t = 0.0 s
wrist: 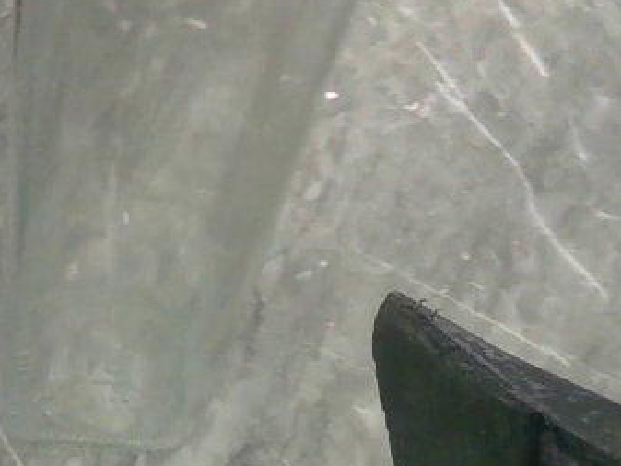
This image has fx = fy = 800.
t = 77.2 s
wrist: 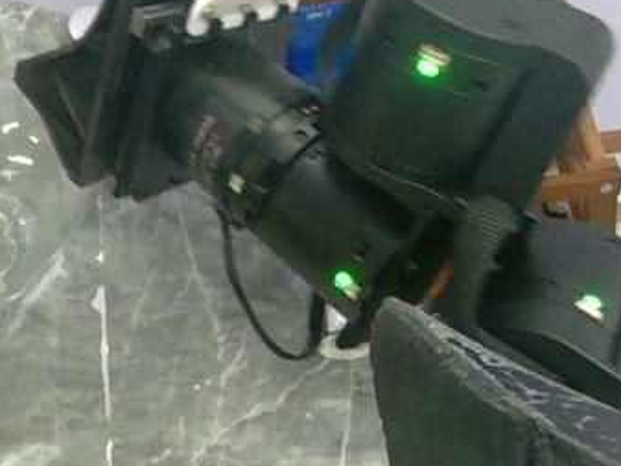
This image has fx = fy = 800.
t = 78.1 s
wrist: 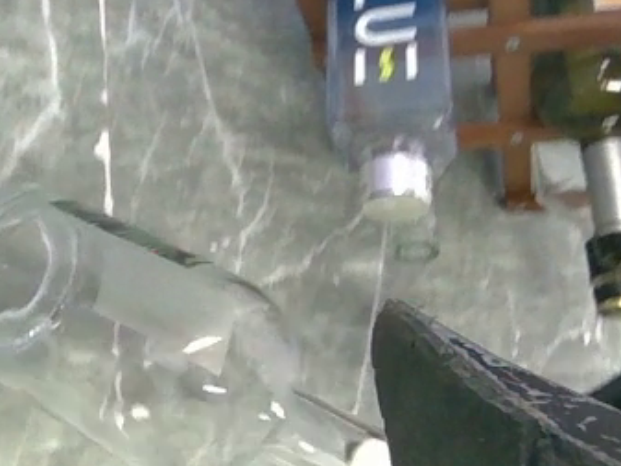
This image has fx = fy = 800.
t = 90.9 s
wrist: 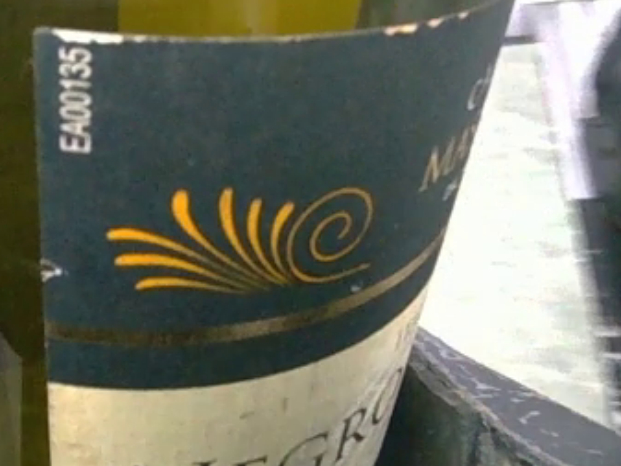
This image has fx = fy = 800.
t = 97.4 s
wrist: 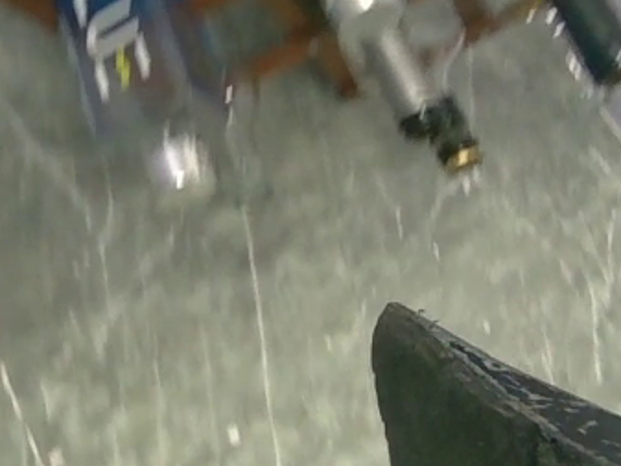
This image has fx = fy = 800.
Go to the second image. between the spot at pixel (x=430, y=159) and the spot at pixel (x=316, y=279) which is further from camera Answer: The spot at pixel (x=316, y=279)
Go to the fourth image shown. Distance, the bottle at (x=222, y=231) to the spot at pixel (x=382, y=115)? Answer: 15 mm
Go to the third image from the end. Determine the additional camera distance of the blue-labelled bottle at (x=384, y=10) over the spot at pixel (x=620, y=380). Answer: 140 mm
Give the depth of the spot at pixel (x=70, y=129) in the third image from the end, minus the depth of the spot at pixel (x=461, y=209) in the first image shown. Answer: 133 mm
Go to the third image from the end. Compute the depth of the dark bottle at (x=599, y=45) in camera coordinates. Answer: 483 mm
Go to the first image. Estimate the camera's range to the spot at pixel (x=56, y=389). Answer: 270 mm
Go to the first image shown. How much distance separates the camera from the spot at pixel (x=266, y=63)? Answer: 348 mm
